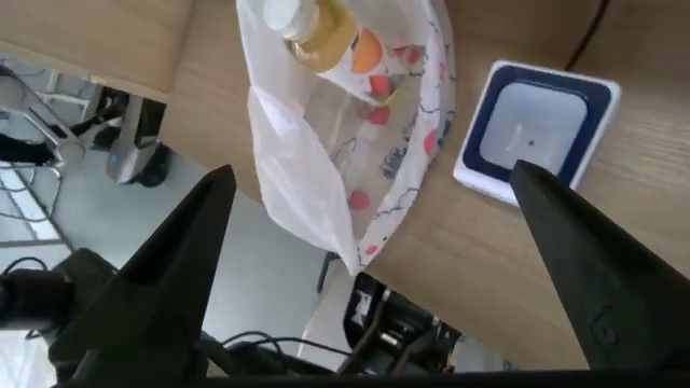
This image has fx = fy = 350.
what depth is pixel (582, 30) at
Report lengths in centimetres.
31.0 centimetres
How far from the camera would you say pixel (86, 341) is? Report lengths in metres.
0.064 metres
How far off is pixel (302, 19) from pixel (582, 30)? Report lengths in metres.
0.247 metres
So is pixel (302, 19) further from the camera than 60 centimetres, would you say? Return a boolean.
false
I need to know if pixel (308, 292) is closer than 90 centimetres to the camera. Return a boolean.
false
